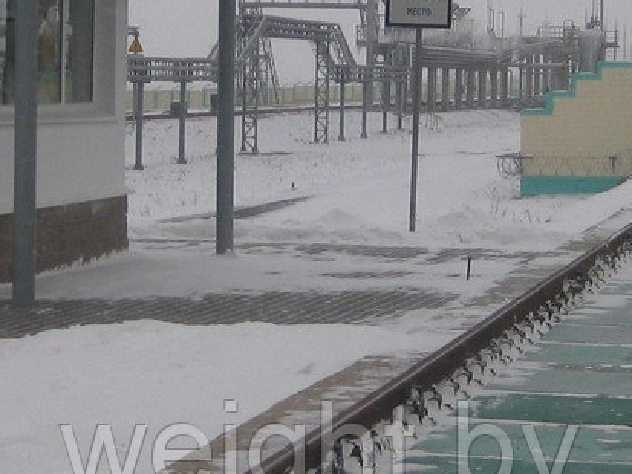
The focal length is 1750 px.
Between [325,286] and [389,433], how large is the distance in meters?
5.17

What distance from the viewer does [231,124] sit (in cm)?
1545

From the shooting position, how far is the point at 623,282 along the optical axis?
13932 mm

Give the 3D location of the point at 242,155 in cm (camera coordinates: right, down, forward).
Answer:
(-207, -230, 4927)

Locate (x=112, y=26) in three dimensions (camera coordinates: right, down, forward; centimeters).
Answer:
(-167, -172, 1432)

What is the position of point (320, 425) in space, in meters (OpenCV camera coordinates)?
(0.02, 0.77, 7.20)

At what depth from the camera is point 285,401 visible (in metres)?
8.03

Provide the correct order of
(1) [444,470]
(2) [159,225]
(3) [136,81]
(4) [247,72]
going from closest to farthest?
(1) [444,470] → (2) [159,225] → (3) [136,81] → (4) [247,72]

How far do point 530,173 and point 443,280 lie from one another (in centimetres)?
2937

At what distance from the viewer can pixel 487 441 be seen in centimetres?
768

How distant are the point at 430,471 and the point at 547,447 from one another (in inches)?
29.0

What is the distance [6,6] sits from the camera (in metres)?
12.7

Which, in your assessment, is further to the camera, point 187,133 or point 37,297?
point 187,133

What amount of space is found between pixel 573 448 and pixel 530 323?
351 cm

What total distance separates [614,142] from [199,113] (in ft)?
92.3

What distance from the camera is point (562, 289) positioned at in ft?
41.0

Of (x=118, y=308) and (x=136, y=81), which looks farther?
(x=136, y=81)

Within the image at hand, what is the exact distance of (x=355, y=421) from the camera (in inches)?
293

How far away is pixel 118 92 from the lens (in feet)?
47.2

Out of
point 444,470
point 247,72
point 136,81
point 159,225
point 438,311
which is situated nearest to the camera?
point 444,470

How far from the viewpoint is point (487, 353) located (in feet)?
32.0

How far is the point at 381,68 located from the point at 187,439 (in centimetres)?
5355

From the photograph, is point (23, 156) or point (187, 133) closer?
point (23, 156)
